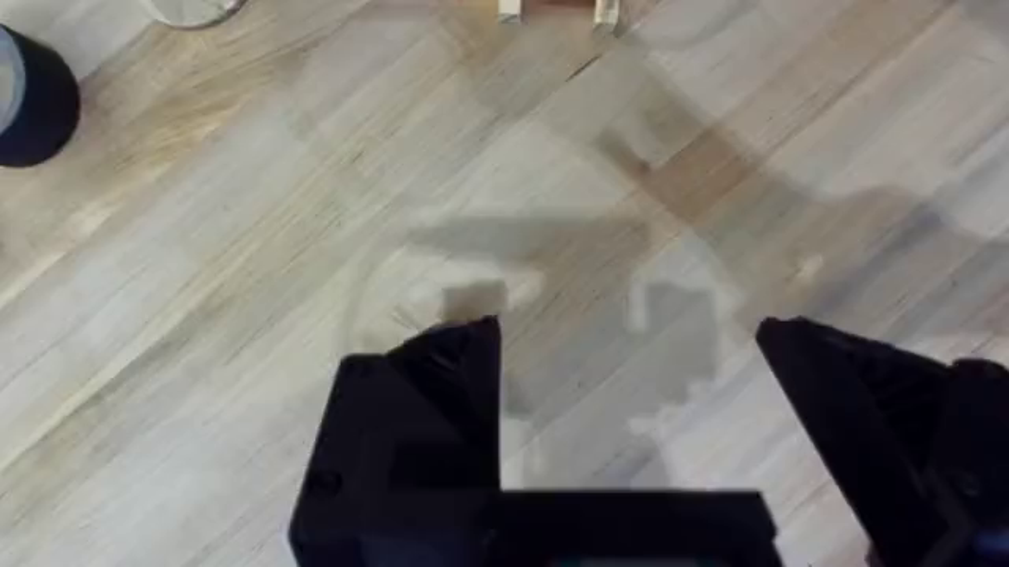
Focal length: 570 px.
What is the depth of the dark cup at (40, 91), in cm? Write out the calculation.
Actual size ≈ 8.1 cm
Opposite edges: (40, 44), (40, 163)
Apparent size = 163 - 44 = 119 px
Depth = focal length · actual size / apparent size = 570 · 8.1 / 119 = 38.8 cm
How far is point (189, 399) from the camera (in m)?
0.41
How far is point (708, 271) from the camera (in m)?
0.41
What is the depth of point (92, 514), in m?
0.41
